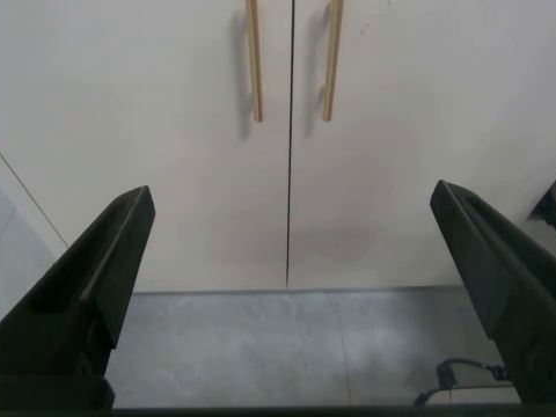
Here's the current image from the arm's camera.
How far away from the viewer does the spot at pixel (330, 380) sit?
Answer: around 73.4 centimeters
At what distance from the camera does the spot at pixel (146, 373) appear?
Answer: around 74.3 centimeters
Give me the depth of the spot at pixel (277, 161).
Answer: around 49.6 centimeters
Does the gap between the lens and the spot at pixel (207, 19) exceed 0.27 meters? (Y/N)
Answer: Y
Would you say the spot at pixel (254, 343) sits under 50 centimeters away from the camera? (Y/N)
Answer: N
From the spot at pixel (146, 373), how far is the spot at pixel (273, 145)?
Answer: around 55.2 centimeters
